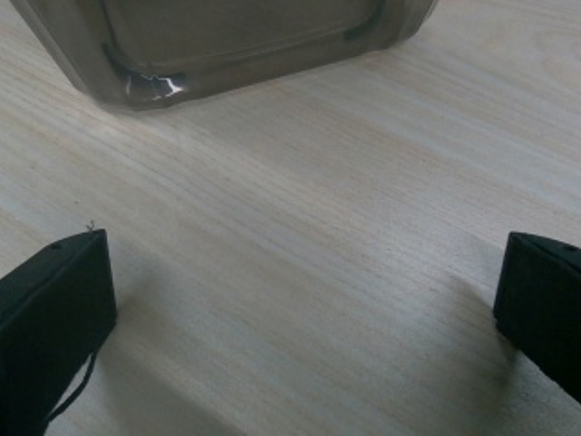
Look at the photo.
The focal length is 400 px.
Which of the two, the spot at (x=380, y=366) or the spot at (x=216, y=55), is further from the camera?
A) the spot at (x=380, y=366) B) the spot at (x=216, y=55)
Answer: B
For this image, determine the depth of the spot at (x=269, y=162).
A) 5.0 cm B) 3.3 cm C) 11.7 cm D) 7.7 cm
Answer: C
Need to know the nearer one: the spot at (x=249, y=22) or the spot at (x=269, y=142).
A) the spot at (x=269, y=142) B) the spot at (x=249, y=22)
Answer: A
